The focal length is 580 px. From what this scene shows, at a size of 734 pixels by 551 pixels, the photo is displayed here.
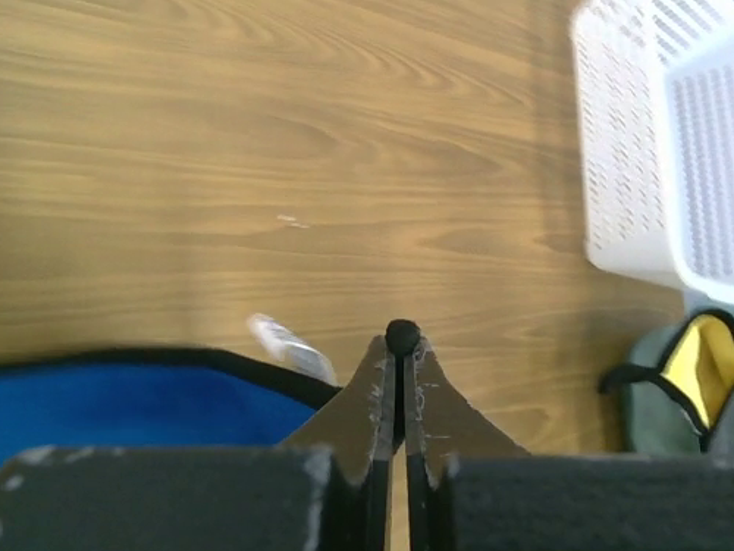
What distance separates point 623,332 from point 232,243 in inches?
15.67

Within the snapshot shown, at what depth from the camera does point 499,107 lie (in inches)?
19.50

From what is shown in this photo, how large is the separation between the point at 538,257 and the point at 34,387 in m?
0.379

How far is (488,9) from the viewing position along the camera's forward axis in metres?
0.510

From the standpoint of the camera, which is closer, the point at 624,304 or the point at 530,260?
the point at 530,260

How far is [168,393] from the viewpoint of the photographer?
0.973ft

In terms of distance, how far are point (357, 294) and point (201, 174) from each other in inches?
4.76

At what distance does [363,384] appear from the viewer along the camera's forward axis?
0.353ft

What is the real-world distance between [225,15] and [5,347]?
22.6 cm

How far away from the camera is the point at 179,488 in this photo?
34 mm

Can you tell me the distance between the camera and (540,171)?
20.21 inches

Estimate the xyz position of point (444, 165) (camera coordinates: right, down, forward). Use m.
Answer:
(0.060, -0.087, 0.443)

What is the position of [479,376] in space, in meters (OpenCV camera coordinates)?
(0.085, 0.075, 0.427)

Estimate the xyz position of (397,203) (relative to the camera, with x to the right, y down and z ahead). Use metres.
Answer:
(0.022, -0.052, 0.410)

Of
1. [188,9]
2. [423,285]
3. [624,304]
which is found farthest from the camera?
[624,304]

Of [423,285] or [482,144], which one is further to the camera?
[482,144]

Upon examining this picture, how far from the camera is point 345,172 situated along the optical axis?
38.9 centimetres

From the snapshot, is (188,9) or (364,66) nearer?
(188,9)

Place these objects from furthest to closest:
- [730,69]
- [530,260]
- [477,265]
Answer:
[730,69]
[530,260]
[477,265]

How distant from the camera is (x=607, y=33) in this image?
0.526 m

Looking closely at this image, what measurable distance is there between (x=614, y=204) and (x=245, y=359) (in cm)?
35.5

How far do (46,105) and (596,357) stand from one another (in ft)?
1.511

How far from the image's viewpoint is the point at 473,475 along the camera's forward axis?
3.3 centimetres
